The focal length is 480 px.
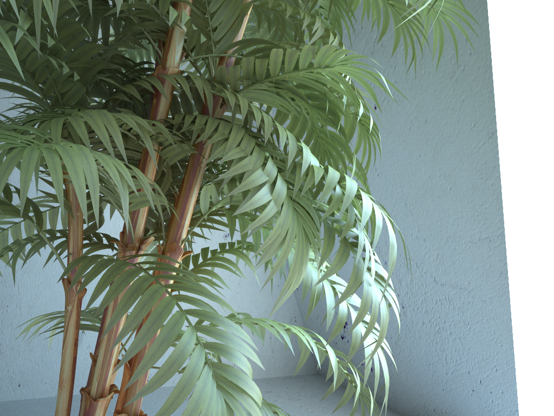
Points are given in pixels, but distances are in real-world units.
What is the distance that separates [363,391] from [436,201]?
3.19 feet

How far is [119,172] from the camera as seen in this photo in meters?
0.47

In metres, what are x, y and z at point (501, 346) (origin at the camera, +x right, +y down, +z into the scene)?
(0.81, 0.50, 1.73)

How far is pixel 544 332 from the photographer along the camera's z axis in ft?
6.26

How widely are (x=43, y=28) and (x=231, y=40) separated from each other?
0.28 meters

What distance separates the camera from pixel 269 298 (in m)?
2.41

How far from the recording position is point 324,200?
2.04 meters

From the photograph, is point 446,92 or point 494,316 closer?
point 446,92

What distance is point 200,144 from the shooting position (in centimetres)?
71

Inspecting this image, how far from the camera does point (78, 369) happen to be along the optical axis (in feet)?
5.80

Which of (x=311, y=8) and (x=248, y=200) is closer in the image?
(x=248, y=200)

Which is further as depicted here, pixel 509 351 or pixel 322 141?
pixel 509 351

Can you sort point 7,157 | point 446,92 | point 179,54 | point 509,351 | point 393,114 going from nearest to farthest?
point 7,157
point 179,54
point 446,92
point 393,114
point 509,351

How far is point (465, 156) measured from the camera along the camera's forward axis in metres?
1.49

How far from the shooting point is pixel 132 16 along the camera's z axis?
643 millimetres

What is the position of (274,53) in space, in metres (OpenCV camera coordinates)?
(0.00, -0.20, 0.63)

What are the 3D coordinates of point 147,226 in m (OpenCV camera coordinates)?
(-0.20, 0.03, 0.74)

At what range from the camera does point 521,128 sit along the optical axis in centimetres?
151

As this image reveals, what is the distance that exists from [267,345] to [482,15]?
1781 mm

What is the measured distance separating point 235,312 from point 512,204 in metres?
1.23

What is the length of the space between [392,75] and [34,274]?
4.47 feet

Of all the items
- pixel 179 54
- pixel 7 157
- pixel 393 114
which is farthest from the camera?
pixel 393 114

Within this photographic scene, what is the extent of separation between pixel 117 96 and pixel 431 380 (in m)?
1.91
